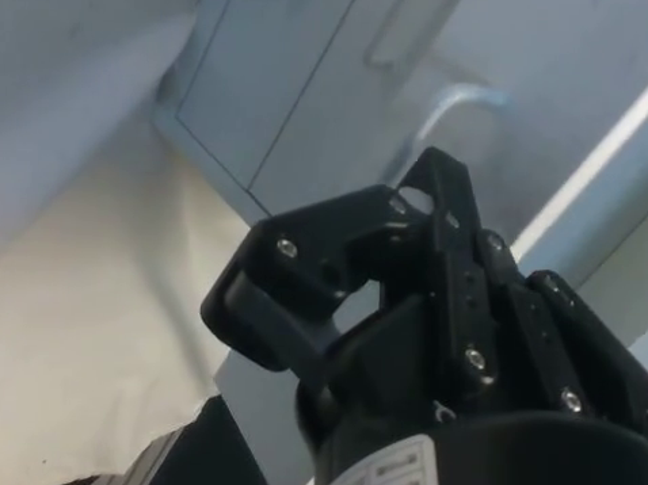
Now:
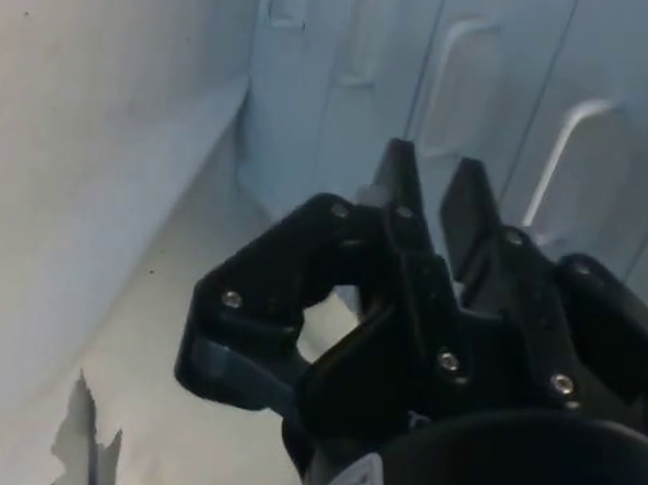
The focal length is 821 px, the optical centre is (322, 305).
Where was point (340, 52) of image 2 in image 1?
[355, 27]
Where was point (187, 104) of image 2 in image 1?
[132, 39]
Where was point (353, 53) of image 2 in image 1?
[372, 33]
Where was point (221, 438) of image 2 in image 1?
[46, 393]
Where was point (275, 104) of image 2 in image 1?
[233, 58]
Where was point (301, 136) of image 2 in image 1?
[268, 99]
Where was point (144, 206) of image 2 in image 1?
[61, 146]
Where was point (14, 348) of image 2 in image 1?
out of view
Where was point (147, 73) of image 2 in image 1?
out of view
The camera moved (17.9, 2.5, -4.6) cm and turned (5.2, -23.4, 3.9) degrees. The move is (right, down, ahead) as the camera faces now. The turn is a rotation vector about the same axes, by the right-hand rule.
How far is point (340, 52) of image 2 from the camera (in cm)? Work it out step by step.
In image 1: (355, 27)
Lens distortion: small
With the camera's turn undone = (355, 27) rotated by (-5.2, 23.4, -3.9) degrees = (692, 71)
Parallax in x = 692 - 340 = 352 px
Pixels from centre = 692 - 322 = 370 px
Depth = (focal length × move right - pixels from centre × move ahead) / parallax = (821 × 17.9 - 370 × (-4.6)) / 352 = (14695.9 - (-1702)) / 352 = 16397.9 / 352 = 46.6 cm
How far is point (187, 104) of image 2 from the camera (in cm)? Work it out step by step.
In image 1: (132, 39)
Lens distortion: small
With the camera's turn undone = (132, 39) rotated by (-5.2, 23.4, -3.9) degrees = (458, 125)
Parallax in x = 458 - 187 = 271 px
Pixels from centre = 458 - 322 = 136 px
Depth = (focal length × move right - pixels from centre × move ahead) / parallax = (821 × 17.9 - 136 × (-4.6)) / 271 = (14695.9 - (-625.6)) / 271 = 15321.5 / 271 = 56.5 cm
